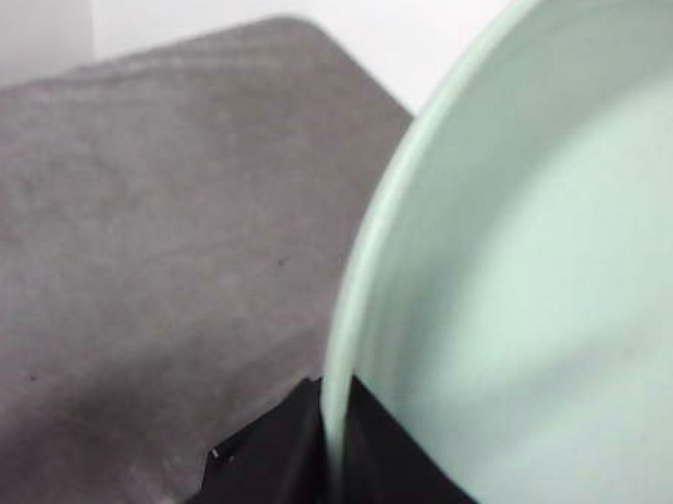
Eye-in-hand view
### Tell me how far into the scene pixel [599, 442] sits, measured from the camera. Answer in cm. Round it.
Approx. 17 centimetres

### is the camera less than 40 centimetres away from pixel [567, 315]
Yes

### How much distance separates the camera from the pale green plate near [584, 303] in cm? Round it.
Approx. 16 centimetres

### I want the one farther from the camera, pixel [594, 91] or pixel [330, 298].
Pixel [330, 298]

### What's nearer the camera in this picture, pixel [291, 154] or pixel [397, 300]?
Pixel [397, 300]

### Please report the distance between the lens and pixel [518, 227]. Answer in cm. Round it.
Approx. 15 centimetres

